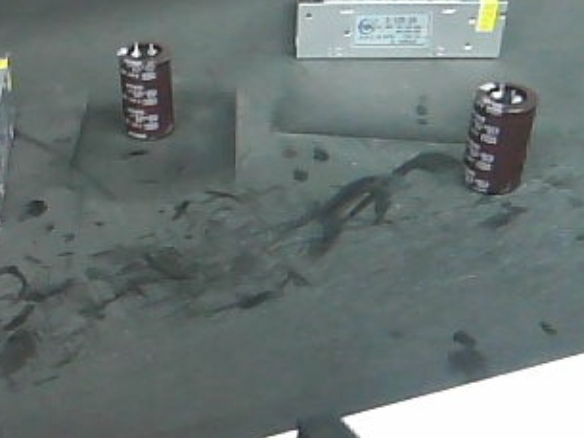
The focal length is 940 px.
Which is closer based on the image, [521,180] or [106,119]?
[521,180]

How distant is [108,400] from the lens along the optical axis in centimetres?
38.2

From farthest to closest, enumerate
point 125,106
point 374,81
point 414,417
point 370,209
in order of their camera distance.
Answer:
point 374,81 → point 125,106 → point 370,209 → point 414,417

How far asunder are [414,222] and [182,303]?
128 millimetres

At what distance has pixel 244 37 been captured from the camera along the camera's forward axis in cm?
66.8

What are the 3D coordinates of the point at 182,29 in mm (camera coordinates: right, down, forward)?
(-78, -135, 677)

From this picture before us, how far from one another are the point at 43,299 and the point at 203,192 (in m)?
0.12

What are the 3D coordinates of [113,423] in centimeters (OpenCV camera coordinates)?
(-7.1, 8.2, 37.3)

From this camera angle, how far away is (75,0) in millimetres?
721

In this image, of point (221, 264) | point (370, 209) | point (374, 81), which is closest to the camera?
point (221, 264)

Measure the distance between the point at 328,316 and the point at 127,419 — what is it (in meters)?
0.10

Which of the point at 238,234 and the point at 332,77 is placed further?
the point at 332,77

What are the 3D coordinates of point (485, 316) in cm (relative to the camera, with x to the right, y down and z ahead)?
(8.3, 4.3, 43.4)

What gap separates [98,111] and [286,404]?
26.8cm

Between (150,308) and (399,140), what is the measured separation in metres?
0.20

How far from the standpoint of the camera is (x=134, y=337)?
1.356 feet

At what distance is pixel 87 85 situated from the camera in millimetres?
610

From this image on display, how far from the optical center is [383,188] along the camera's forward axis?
0.52 metres

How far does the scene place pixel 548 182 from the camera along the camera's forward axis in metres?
0.52

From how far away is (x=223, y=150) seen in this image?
1.789 feet

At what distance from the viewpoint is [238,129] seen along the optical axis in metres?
0.56

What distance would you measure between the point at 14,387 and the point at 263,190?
7.20 inches

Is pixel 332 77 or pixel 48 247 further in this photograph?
pixel 332 77
